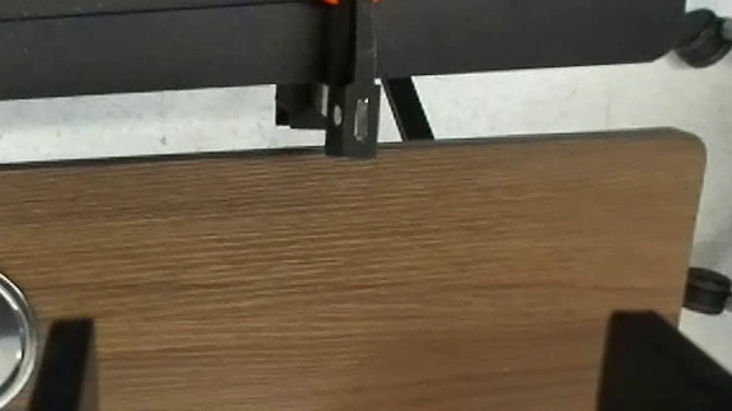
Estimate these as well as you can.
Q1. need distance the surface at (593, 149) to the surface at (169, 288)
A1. About 246 millimeters apart.

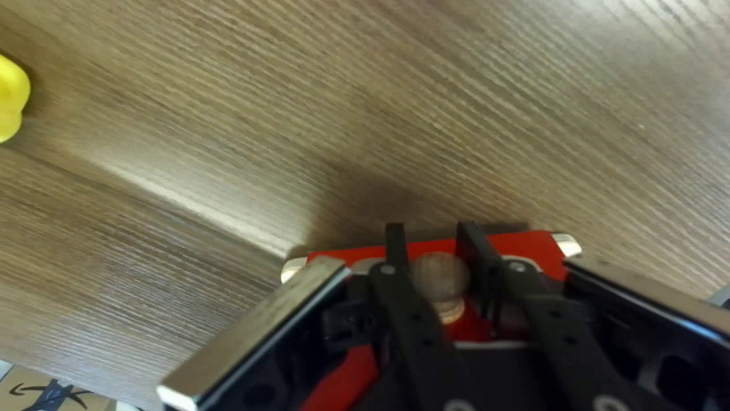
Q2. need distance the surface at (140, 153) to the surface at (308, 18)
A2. About 100 millimeters apart.

